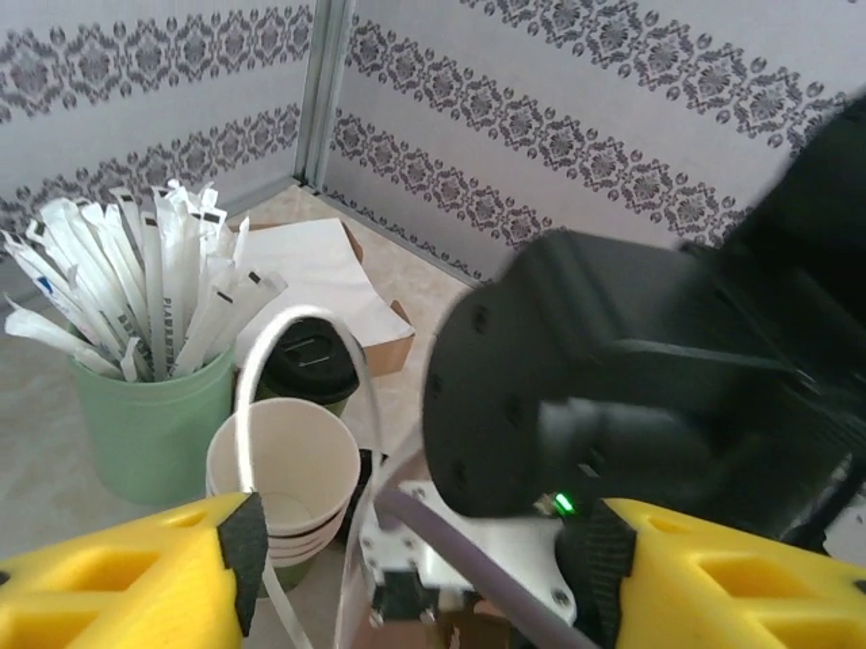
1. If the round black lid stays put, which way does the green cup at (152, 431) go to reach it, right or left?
right
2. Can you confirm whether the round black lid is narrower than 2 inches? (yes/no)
No.
